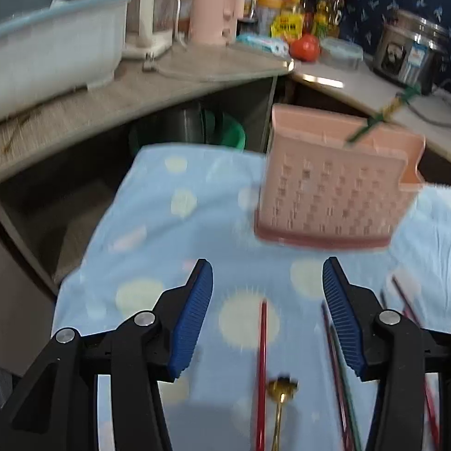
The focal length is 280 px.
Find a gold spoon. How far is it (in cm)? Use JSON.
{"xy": [282, 388], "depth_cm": 20.4}
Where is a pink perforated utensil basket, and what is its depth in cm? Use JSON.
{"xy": [328, 193], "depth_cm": 28.9}
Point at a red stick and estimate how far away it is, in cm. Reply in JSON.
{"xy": [261, 401], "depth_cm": 19.8}
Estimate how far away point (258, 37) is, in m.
0.842
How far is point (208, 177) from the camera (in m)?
0.385
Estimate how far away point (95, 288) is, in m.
0.238
